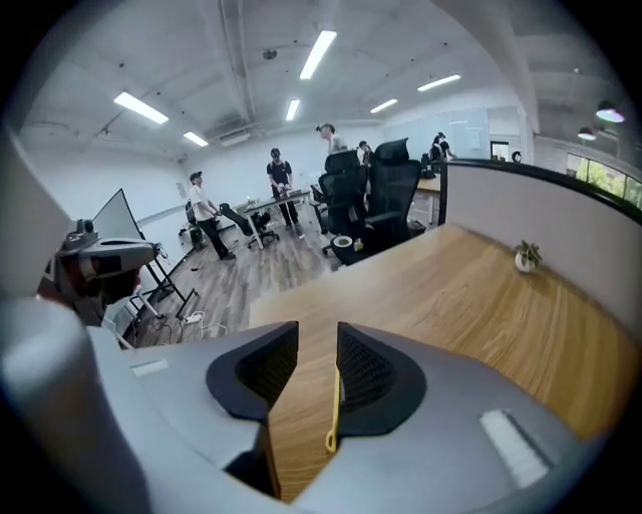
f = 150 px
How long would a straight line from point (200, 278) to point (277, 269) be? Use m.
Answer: 1.76 metres
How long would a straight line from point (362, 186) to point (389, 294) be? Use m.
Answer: 1.39 metres
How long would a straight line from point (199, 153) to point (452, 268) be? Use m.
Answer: 6.75 metres
